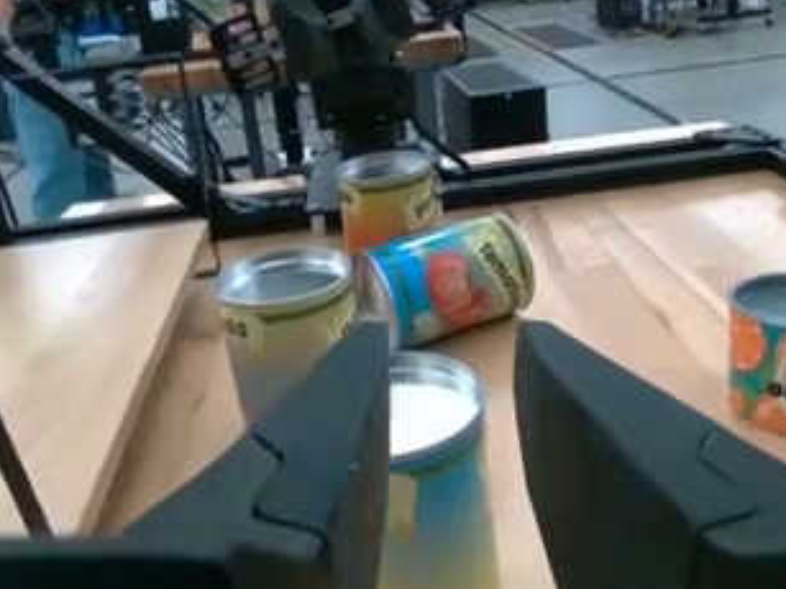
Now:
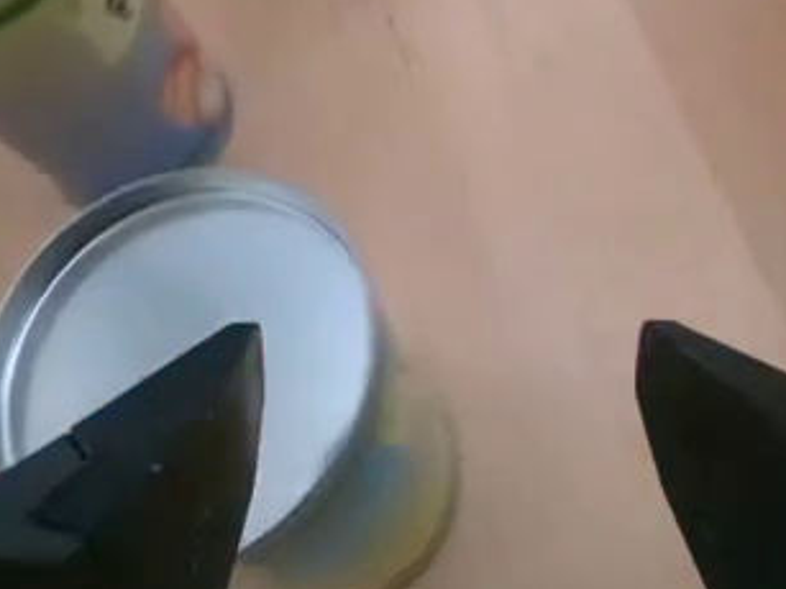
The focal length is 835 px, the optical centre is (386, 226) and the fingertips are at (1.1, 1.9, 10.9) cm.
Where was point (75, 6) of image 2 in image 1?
[330, 322]
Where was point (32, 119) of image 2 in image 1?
[280, 380]
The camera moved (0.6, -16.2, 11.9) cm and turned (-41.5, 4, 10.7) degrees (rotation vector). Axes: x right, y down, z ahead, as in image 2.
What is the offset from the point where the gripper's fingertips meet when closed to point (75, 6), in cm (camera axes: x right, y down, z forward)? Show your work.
Same point in image 1: (330, 322)
Lens distortion: small
Without the rotation = (330, 322) rotated by (41.5, -4, -10.7) degrees = (207, -336)
Disparity in y = -336 − 6 = -342 px
Pixels from centre = -336 − 226 = -562 px
Depth = (focal length × move down − pixels from centre × move ahead) / disparity = (835 × (-16.2) − (-562) × 11.9) / (-342) = (-13527 − (-6687.8)) / (-342) = -6839.2 / (-342) = 20.0 cm
Right of the camera = (x − centre x) × depth / focal length = (75 − 386) × 20.0 / 835 = -7.4 cm
Down from the camera = (y − centre y) × depth / focal length = (6 − 226) × 20.0 / 835 = -5.3 cm
Offset = (right, down, depth) − fingertips = (-7.4, -5.3, 20.0) − (1.1, 1.9, 10.9) = (-8.5, -7.2, 9.1) cm
Between the fingers? no
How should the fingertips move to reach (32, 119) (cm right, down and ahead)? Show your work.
Same point in image 1: (280, 380)
Lens distortion: small
Without the rotation = (280, 380) rotated by (41.5, -4, -10.7) degrees = (169, -246)
Disparity in y = -246 − 119 = -365 px
Pixels from centre = -246 − 226 = -472 px
Depth = (focal length × move down − pixels from centre × move ahead) / disparity = (835 × (-16.2) − (-472) × 11.9) / (-365) = (-13527 − (-5616.8)) / (-365) = -7910.2 / (-365) = 21.7 cm
Right of the camera = (x − centre x) × depth / focal length = (32 − 386) × 21.7 / 835 = -9.2 cm
Down from the camera = (y − centre y) × depth / focal length = (119 − 226) × 21.7 / 835 = -2.8 cm
Offset = (right, down, depth) − fingertips = (-9.2, -2.8, 21.7) − (1.1, 1.9, 10.9) = (-10.3, -4.7, 10.8) cm
Between the fingers? no
